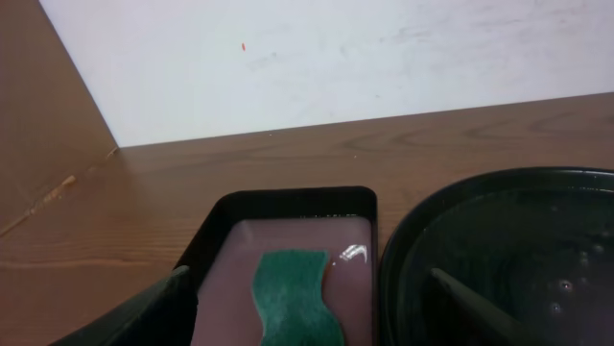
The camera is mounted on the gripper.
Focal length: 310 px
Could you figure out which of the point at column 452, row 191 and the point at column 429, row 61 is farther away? point at column 429, row 61
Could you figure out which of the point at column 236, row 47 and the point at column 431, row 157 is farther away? point at column 236, row 47
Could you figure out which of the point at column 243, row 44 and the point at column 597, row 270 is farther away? point at column 243, row 44
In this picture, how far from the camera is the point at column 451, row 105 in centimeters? 56.6
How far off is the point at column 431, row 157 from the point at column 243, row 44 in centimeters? 36.9
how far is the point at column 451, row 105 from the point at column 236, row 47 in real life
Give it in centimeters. 40.1
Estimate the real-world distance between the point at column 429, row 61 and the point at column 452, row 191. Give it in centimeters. 28.0
